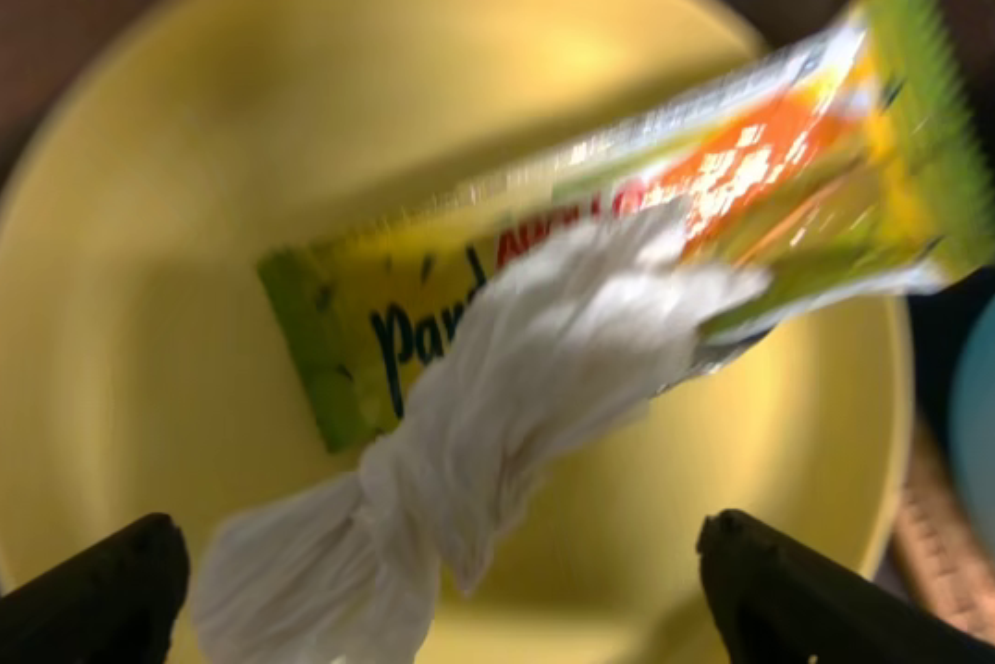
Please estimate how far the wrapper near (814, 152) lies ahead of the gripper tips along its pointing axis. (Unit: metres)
0.041 metres
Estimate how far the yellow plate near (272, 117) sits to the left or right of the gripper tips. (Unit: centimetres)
4.0 centimetres left
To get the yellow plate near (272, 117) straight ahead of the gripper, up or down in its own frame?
up
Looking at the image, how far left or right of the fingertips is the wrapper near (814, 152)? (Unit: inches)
2.7 inches right
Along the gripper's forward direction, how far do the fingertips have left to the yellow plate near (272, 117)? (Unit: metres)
0.083 metres
